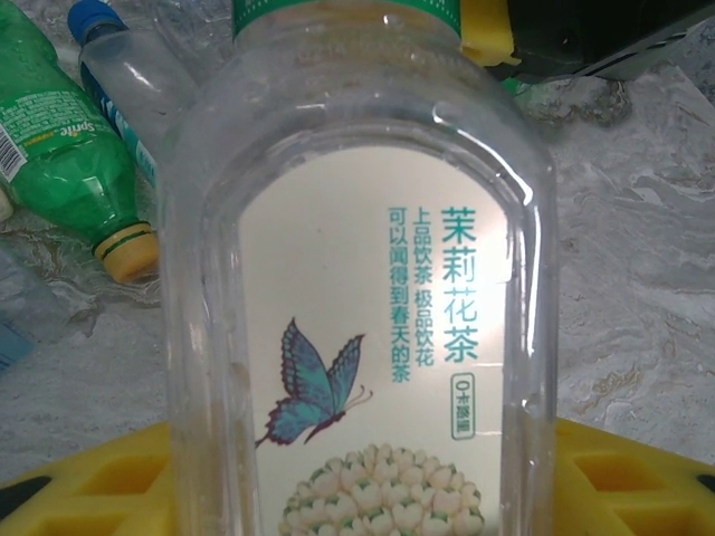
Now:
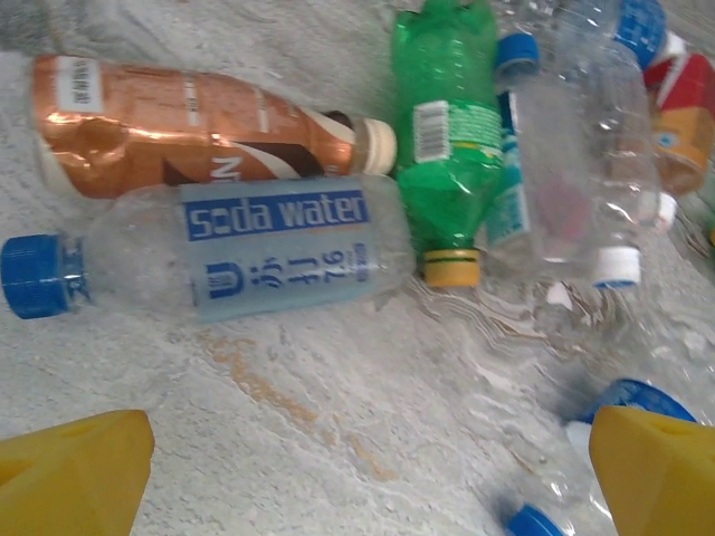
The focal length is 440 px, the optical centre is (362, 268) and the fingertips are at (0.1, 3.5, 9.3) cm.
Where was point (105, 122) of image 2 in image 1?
out of view
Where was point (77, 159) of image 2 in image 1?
out of view
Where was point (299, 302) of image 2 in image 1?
out of view
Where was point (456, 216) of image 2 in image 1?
[90, 204]
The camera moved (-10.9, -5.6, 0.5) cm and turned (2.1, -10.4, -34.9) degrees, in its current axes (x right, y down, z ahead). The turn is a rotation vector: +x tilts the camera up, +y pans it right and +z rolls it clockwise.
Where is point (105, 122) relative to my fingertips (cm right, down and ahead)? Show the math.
In image 1: out of view, so can't triangulate
Depth by eye ≈ 16.0 cm
Right of the camera ≈ -9.5 cm
Down from the camera ≈ -5.4 cm
Offset = (right, down, depth) - fingertips = (-9.5, -5.4, 16.0) - (0.1, 3.5, 9.3) = (-9.6, -8.9, 6.7) cm
If I closed now, would that point be between the fingertips? no
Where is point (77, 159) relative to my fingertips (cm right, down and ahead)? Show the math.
In image 1: out of view, so can't triangulate
Depth by eye ≈ 16.2 cm
Right of the camera ≈ -10.7 cm
Down from the camera ≈ -4.1 cm
Offset = (right, down, depth) - fingertips = (-10.7, -4.1, 16.2) - (0.1, 3.5, 9.3) = (-10.8, -7.6, 6.9) cm
If I closed now, would that point be between the fingertips? no
